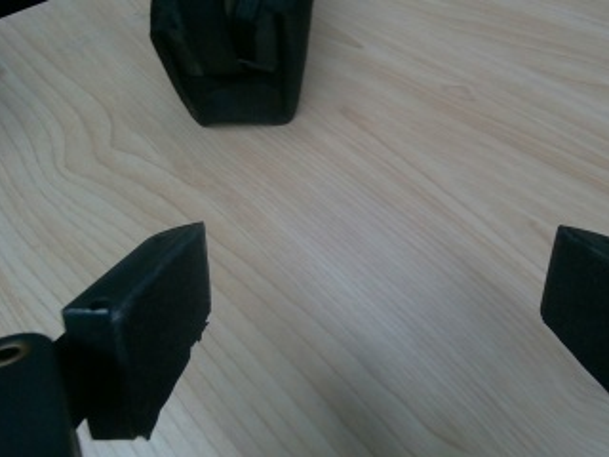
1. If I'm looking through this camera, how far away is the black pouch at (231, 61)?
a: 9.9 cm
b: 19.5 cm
b
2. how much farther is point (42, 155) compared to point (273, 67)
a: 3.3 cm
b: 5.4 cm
a
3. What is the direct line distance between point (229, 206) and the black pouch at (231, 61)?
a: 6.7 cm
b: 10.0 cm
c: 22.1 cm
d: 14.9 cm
a
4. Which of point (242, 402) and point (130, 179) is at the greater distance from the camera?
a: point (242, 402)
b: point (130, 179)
b
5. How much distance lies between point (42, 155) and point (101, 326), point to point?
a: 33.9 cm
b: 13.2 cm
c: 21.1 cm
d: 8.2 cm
c
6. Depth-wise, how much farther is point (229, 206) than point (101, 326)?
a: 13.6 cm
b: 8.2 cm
a
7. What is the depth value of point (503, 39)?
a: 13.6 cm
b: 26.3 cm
b
